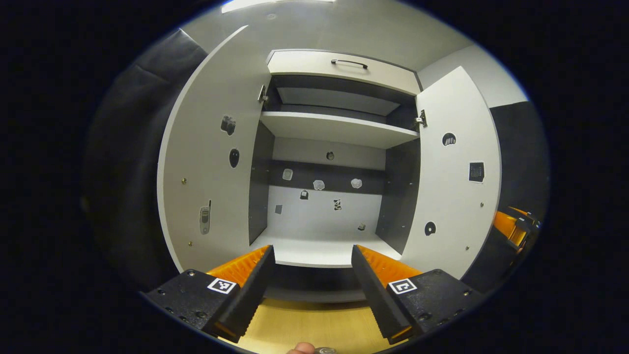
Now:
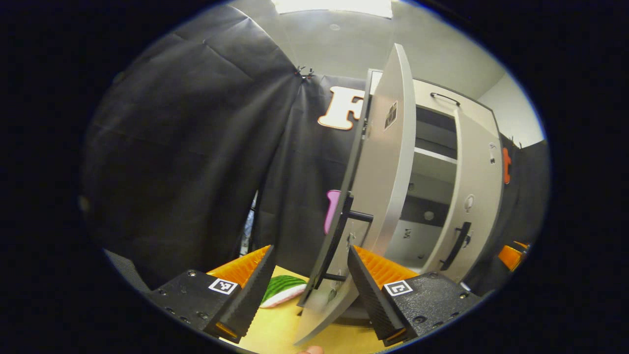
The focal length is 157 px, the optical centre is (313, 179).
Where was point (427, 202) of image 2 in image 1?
[351, 171]
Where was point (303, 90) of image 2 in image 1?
hidden
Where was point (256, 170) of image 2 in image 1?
hidden
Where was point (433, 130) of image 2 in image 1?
[345, 97]
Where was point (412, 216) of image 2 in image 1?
[337, 186]
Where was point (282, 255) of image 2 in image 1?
hidden
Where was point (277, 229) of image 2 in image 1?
hidden
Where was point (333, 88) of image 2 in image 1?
hidden
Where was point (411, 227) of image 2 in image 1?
[339, 197]
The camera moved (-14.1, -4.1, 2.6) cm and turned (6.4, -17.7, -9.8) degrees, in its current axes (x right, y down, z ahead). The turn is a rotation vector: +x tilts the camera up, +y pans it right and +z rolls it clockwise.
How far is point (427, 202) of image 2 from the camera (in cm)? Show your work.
Match in image 1: (351, 171)
Lens distortion: too large to triangulate
Depth ≈ 54.2 cm
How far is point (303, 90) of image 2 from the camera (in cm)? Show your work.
Match in image 1: hidden, so can't triangulate
Depth ≈ 84.0 cm
